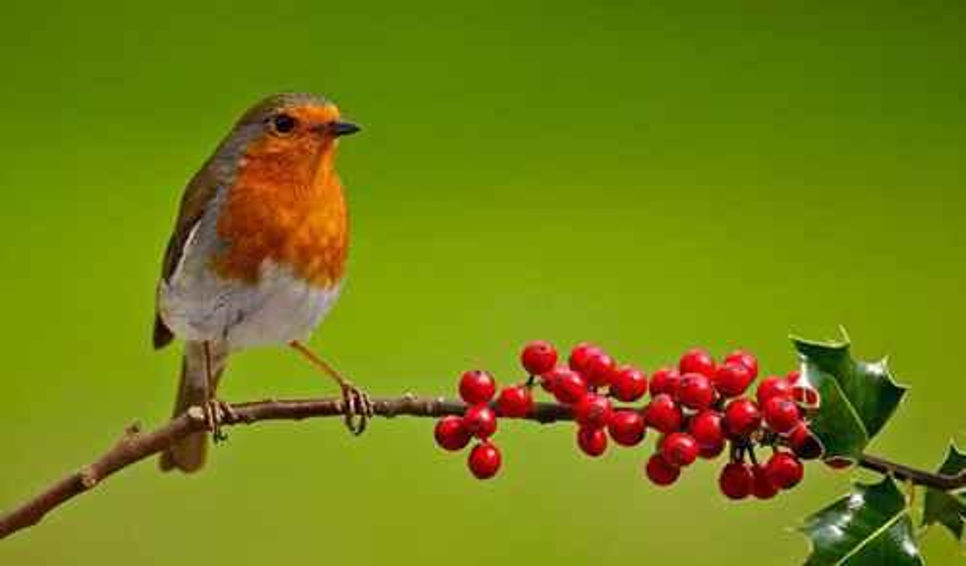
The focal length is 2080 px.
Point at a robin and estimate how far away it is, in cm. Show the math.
Pixel: (255, 255)
Edges: (194, 468), (302, 93)
Size in the image = sqrt((302 - 194)**2 + (468 - 93)**2) = 390 px
True size ~ 14.9 cm
Distance = focal length * true size / size in the image = 2080 * 14.9 / 390 = 79.5 cm
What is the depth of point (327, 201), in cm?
80.2
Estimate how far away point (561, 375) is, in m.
0.607
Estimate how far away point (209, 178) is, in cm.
81.2
